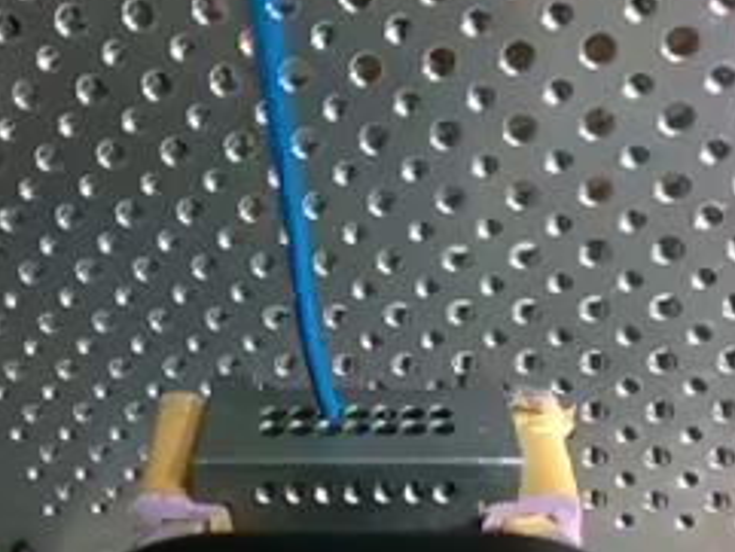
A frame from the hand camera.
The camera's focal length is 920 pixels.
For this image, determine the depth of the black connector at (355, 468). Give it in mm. 114 millimetres
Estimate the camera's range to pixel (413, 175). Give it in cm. 26.7 centimetres
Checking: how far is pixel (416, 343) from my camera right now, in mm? 296 millimetres
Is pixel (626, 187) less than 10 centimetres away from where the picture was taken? no
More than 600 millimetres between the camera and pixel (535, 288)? no
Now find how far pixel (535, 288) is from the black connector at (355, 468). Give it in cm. 17.4 centimetres
